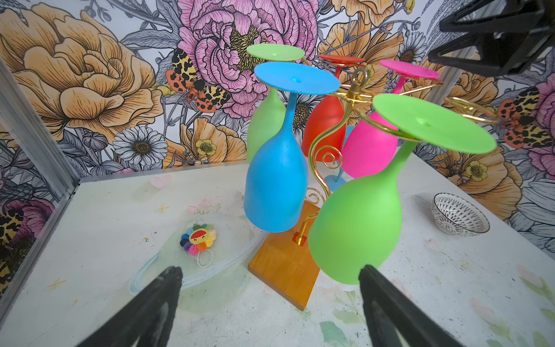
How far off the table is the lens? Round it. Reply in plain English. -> The camera is at 39 cm.
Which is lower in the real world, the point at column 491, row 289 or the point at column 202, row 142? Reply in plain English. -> It's the point at column 491, row 289.
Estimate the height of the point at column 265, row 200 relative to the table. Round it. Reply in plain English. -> It's 23 cm up.
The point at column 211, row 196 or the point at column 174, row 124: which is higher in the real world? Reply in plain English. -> The point at column 174, row 124 is higher.
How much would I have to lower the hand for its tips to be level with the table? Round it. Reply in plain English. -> I'd estimate 29 cm.
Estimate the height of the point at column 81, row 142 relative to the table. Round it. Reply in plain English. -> It's 8 cm up.
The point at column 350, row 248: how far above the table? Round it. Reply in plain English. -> Its height is 23 cm.
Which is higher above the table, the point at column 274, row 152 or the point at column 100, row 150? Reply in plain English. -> The point at column 274, row 152 is higher.
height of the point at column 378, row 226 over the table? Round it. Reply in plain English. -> Its height is 26 cm.
